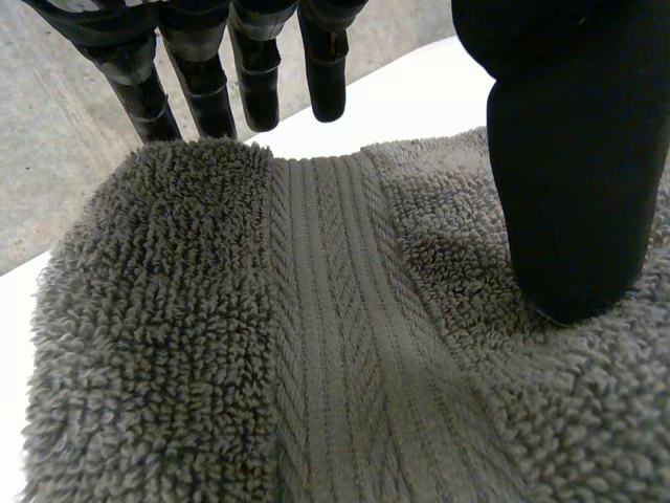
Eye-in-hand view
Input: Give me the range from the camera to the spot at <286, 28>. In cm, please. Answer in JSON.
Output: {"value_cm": 63.9}
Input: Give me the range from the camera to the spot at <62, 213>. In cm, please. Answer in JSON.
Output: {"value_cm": 48.2}
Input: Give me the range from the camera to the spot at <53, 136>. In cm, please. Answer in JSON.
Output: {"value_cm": 46.7}
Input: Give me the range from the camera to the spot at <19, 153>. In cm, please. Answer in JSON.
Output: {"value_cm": 44.9}
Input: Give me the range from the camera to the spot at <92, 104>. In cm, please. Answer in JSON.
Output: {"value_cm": 48.7}
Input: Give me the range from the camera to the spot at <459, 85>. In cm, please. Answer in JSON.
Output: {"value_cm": 56.1}
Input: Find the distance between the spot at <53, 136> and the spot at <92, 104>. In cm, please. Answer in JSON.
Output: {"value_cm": 5.9}
